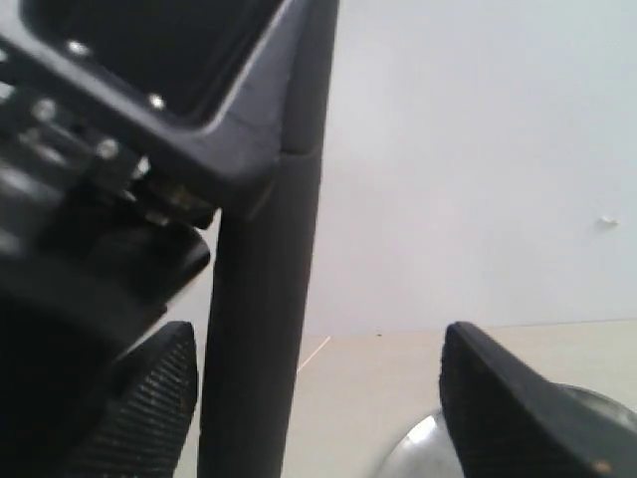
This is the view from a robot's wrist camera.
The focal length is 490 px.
depth of the spot at pixel (276, 251)

10.2cm

Please report the distance between the lens and the spot at pixel (518, 231).

58.4cm

How far off is the spot at pixel (634, 358) from whoever took this picture?

51.7cm

How far do you reckon the spot at pixel (392, 149) is from the spot at pixel (276, 251)?

53.5cm

Could you estimate how far the spot at pixel (534, 427) is from the camera?

7.5cm

For this image, determine the depth of the spot at pixel (277, 356).

10.9cm

Give me the range from the camera to the spot at pixel (460, 193).

59.9cm

